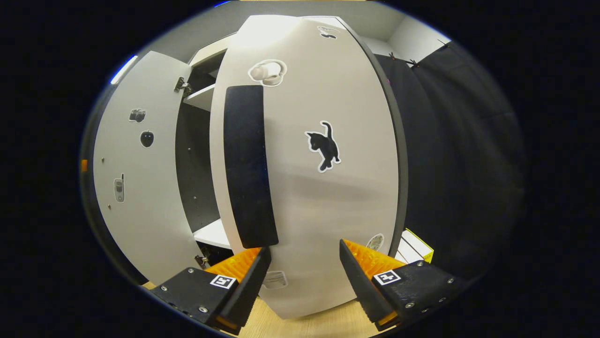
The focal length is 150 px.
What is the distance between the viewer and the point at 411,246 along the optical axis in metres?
0.27

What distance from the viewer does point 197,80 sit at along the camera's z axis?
1.056 ft

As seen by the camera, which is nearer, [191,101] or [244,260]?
[244,260]

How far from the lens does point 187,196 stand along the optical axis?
343 millimetres

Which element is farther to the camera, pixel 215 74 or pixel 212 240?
pixel 215 74

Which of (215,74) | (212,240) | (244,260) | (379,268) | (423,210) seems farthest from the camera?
(423,210)

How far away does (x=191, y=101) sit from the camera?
319mm

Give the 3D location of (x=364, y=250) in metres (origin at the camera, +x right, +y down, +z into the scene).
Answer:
(0.057, 0.080, 0.110)

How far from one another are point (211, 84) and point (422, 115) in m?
0.94

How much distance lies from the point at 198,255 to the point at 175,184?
0.25 metres

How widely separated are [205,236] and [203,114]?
0.46 metres

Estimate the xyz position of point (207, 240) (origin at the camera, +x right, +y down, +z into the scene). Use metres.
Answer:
(-0.255, 0.209, 0.312)

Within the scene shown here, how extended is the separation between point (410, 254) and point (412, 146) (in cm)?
50.0

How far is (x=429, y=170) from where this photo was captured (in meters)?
0.50

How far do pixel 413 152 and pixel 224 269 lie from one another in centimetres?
72.2

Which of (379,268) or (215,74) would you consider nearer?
(379,268)

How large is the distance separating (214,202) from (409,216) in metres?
0.82

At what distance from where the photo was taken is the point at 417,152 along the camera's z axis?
0.51 metres

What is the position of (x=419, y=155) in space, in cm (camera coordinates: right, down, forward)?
(52.4, -8.9, 50.8)

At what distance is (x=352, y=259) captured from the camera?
0.322 feet

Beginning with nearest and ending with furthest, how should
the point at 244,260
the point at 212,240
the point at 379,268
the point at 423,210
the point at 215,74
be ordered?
the point at 379,268 → the point at 244,260 → the point at 212,240 → the point at 215,74 → the point at 423,210

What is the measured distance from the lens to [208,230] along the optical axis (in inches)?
14.60

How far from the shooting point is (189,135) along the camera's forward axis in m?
0.36
